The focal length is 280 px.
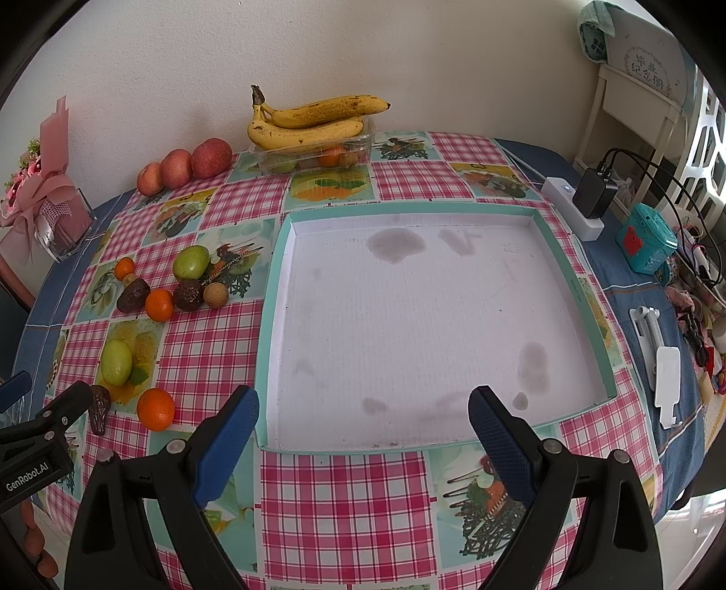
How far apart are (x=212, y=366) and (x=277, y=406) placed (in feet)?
0.259

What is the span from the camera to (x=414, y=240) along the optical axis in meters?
0.285

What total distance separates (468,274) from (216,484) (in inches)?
10.29

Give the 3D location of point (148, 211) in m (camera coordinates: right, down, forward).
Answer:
(-0.389, -0.183, 0.374)

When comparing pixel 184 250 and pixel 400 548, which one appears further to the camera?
pixel 184 250

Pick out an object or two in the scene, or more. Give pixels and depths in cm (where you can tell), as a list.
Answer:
- white holder (665, 363)
- teal box (647, 238)
- shallow white tray (272, 318): 22.5 cm

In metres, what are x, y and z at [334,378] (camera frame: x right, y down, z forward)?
(-0.022, 0.052, 0.214)

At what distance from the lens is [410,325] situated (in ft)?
0.770

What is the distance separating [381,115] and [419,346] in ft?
1.469

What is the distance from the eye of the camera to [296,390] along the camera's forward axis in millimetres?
210

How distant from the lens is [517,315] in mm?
233

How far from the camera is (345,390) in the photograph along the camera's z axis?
0.684 feet

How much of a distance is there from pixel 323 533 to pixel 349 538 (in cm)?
1.9

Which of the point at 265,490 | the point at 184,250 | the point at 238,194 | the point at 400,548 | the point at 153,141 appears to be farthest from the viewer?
the point at 153,141

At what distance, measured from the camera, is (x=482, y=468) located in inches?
6.69

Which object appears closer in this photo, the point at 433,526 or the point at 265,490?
the point at 433,526

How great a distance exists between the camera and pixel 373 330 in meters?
0.234

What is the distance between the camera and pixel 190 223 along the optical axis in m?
0.335
